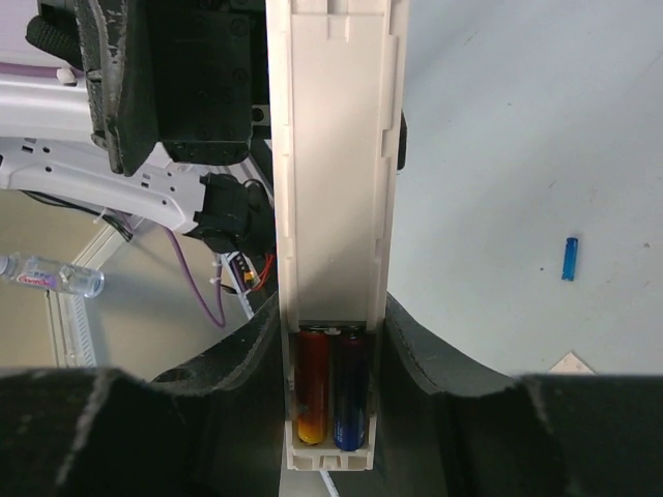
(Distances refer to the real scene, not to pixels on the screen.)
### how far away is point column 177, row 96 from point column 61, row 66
19.3cm

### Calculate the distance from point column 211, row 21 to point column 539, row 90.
43.0cm

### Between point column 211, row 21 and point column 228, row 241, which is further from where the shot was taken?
point column 228, row 241

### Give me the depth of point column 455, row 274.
45.8cm

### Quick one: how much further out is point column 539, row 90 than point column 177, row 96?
30.1cm

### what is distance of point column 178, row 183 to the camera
46.0cm

